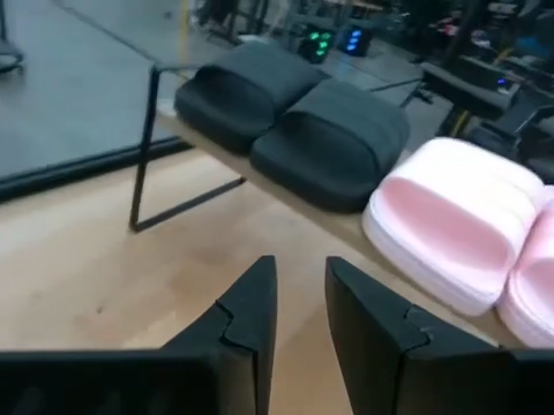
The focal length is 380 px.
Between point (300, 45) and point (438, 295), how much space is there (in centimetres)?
493.8

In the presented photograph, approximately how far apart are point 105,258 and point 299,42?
15.839ft

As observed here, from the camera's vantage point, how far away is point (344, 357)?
0.088 meters

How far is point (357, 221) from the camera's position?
0.910 ft

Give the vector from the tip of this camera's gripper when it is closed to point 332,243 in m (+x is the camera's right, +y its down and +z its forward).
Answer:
(0.066, 0.028, 0.391)

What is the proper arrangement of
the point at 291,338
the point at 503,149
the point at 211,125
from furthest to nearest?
the point at 503,149 → the point at 291,338 → the point at 211,125

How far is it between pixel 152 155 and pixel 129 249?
193 mm

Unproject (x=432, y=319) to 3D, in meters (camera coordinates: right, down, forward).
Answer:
(0.029, 0.021, 0.069)

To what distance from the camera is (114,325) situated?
1.017ft

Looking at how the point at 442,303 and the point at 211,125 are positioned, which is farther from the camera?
the point at 211,125

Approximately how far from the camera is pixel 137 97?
8.951 feet

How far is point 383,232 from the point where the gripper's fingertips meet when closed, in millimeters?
159

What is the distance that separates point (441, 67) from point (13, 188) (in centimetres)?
110.4

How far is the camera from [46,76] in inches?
100.23

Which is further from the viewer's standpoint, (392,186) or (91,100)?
(91,100)

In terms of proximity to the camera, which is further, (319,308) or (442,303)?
(319,308)

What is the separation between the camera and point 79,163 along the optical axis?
1.474ft

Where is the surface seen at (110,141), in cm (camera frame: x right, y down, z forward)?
(-97.1, -38.6, 214.9)

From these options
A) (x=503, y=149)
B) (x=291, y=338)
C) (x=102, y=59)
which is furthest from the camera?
(x=102, y=59)

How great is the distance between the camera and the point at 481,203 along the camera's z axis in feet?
0.809

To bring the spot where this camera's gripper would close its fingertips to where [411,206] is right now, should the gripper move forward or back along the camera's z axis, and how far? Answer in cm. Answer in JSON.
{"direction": "forward", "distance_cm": 14.4}

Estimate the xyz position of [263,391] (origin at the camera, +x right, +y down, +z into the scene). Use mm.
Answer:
(-3, 36, 73)

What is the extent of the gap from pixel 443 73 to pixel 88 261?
1065 millimetres

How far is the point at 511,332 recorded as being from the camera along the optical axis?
230 mm

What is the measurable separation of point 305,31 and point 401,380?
5.077 metres

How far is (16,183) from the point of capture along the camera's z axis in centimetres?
38.6

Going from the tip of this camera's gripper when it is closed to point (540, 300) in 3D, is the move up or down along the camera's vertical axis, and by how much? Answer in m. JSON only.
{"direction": "down", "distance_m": 0.037}
